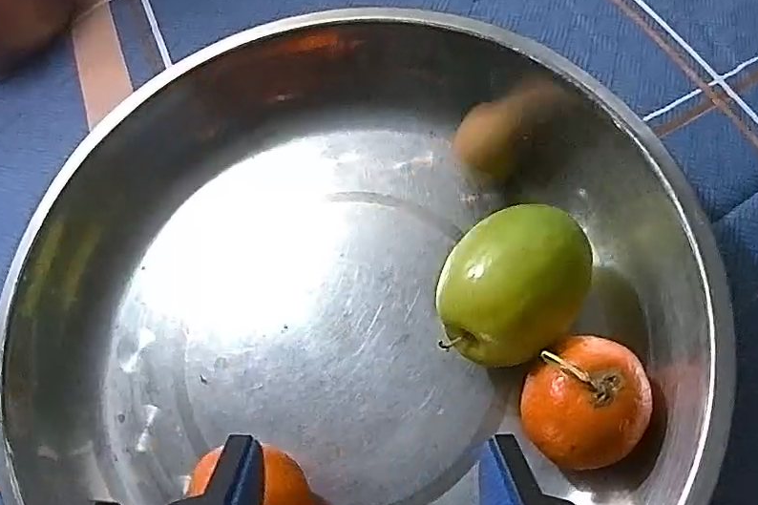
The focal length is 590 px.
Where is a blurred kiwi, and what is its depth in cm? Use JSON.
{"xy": [490, 136], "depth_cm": 19.4}
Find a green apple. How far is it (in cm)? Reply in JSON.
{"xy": [514, 280], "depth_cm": 14.7}
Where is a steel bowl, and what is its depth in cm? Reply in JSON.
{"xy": [27, 256], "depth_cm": 18.6}
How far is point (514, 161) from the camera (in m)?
0.194
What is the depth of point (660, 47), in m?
0.207
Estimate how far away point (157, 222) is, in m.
0.215
